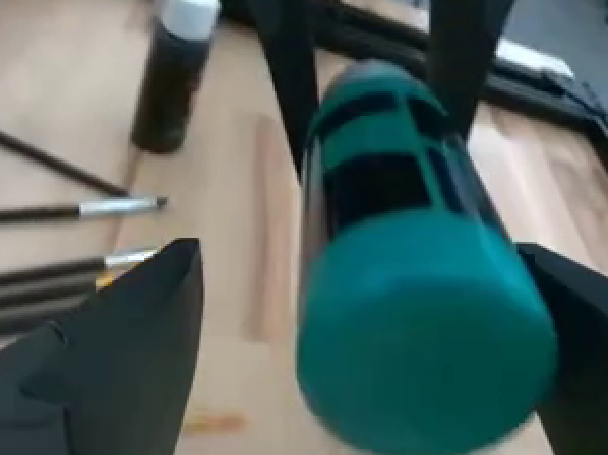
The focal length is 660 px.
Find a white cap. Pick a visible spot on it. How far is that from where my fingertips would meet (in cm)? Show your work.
Where the fingertips would meet: at (365, 312), depth ≈ 10.9 cm
White cap: at (192, 5), depth ≈ 33.9 cm
Ahead = object depth − fingertip depth = 33.9 − 10.9 = 23.0 cm
Right of the fingertips ≈ -6.7 cm
Down from the fingertips ≈ -11.9 cm
Total distance = √(ahead² + right² + down²) = √(23.0² + (-6.7)² + (-11.9)²) = 26.7 cm
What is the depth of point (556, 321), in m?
0.087
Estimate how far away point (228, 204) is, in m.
0.379
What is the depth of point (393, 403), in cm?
8.3
